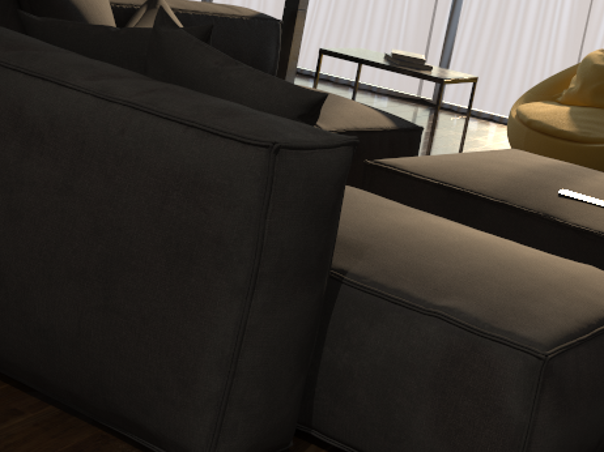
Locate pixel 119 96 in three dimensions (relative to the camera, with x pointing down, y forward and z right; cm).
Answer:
(-26, 236, -35)

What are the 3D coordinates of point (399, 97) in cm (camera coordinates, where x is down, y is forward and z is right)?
(-94, 841, 71)

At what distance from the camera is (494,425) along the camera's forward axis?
2.21 meters

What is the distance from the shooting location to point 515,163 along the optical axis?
3.83 meters

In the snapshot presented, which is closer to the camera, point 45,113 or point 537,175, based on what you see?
point 45,113

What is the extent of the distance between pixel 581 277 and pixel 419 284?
468mm

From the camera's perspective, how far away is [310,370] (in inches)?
96.2

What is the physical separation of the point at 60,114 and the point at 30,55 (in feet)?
0.71

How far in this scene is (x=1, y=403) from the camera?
2.51m

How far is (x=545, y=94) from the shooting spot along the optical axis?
249 inches

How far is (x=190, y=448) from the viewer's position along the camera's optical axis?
227cm

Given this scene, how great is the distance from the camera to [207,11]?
4.70m

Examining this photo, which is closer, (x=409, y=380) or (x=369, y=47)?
(x=409, y=380)

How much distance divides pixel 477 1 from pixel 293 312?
6.19 metres

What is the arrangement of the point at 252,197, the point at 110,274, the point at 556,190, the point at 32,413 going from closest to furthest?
the point at 252,197 < the point at 110,274 < the point at 32,413 < the point at 556,190

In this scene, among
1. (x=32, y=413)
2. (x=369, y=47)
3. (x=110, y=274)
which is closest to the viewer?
(x=110, y=274)

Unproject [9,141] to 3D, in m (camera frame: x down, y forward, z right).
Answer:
(-0.17, 2.46, -0.58)

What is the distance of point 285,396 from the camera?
2.31 metres

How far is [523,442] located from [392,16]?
20.9ft

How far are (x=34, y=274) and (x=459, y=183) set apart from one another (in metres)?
1.54

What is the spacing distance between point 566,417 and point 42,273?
3.50 feet

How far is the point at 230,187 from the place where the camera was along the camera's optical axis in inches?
84.8

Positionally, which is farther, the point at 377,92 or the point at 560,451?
the point at 377,92
